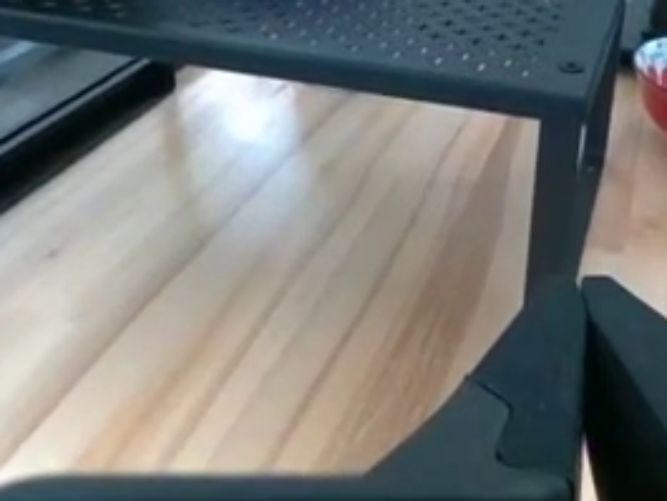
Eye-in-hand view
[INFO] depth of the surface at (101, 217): 46.7 cm.
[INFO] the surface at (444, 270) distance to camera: 41.2 cm.
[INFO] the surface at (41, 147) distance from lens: 51.6 cm.
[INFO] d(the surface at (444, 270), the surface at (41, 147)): 25.6 cm.
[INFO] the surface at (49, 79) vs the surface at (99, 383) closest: The surface at (99, 383).
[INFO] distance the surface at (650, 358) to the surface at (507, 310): 31.2 cm.
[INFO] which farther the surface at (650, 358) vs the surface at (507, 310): The surface at (507, 310).
